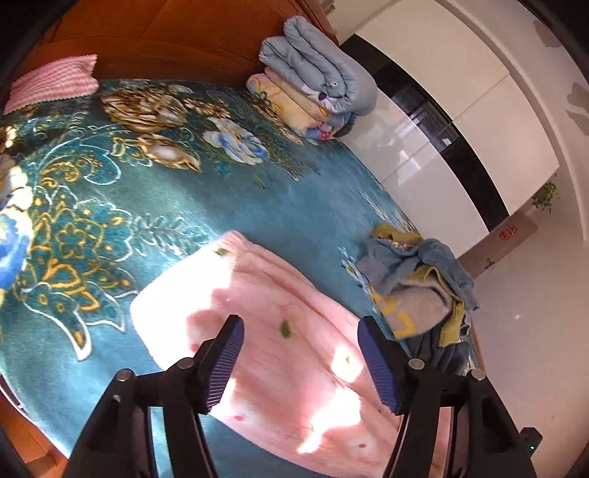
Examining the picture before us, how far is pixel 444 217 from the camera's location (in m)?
1.661

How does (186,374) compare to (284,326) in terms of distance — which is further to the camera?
(284,326)

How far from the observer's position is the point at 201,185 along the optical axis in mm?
310

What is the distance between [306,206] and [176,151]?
0.992ft

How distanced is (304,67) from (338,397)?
941mm

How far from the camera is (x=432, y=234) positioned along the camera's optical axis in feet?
5.777

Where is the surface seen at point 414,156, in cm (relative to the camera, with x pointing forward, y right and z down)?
(150.8, 92.9, -82.3)

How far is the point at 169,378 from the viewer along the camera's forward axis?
0.062 meters

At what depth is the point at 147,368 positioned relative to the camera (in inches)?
5.31

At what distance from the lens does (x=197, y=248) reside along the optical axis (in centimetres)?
24.2

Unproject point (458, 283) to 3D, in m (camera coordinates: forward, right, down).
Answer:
(0.374, 0.324, 0.050)

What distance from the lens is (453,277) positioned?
380mm

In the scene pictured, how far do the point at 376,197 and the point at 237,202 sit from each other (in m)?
0.925

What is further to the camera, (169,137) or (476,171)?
(476,171)

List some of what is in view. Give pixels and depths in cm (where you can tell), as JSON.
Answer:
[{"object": "pink striped cloth", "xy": [52, 81]}, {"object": "teal floral bedspread", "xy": [110, 206], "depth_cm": 18.2}, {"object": "garment", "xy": [420, 291], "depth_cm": 42.0}]

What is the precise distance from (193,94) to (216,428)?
72.7 centimetres

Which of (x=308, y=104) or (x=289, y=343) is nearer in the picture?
(x=289, y=343)

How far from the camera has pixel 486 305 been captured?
2112 mm
